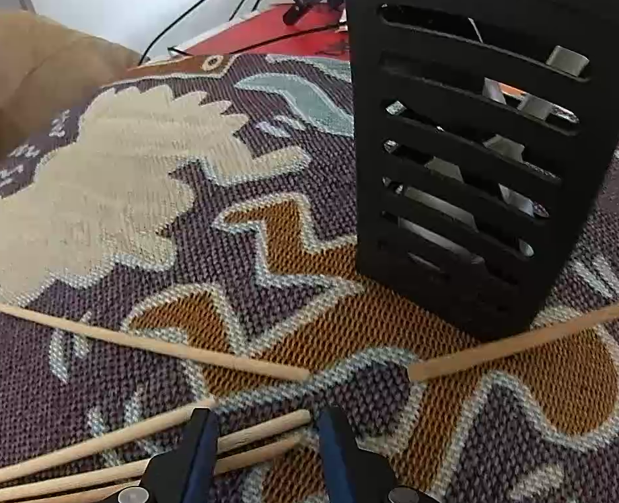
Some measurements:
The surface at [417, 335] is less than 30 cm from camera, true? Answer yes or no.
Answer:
Yes.
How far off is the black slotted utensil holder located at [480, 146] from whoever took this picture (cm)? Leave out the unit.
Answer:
9.5
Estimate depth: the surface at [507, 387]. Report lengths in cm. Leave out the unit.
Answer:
12.3
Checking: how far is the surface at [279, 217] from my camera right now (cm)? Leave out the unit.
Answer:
18.9
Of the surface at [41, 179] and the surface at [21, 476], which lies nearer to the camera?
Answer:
surface at [21, 476]
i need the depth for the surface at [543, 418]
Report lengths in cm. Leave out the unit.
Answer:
11.4
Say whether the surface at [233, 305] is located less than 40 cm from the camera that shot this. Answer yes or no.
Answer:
Yes.
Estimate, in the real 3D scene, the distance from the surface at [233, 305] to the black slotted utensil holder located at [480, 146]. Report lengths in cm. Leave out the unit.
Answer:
10.7
